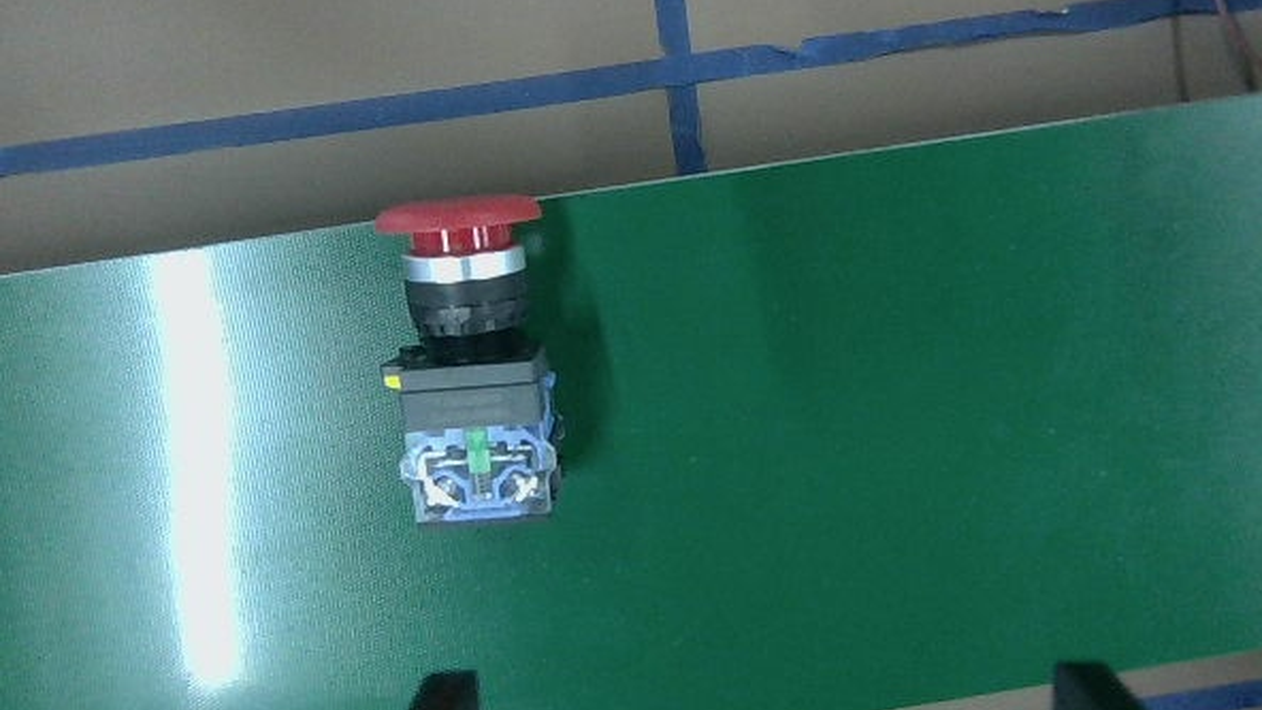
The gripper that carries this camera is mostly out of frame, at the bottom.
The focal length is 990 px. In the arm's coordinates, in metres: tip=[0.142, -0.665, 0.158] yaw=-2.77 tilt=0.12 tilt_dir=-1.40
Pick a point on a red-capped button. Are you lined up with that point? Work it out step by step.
Red-capped button: at (461, 227)
Going straight down, the gripper lands at: (724, 559)
Error right in the image ≈ -0.062 m
Error up in the image ≈ 0.085 m
Image right, in the arm's axes = (cos(yaw), sin(yaw)) = (cos(-2.77), sin(-2.77)) = (-0.932, -0.363)
Image up, in the arm's axes = (-sin(yaw), cos(yaw)) = (0.363, -0.932)
Move = error right × image right + error up × image up = -0.062 × (-0.932, -0.363) + 0.085 × (0.363, -0.932) = (0.089, -0.057) m
New position = tip + move = (0.142, -0.665) + (0.089, -0.057) = (0.231, -0.722) m
Distance to move = √(0.089² + (-0.057)²) = 0.106 m
Lined up (within 0.02 m)? 0.106 ≥ 0.02, so no
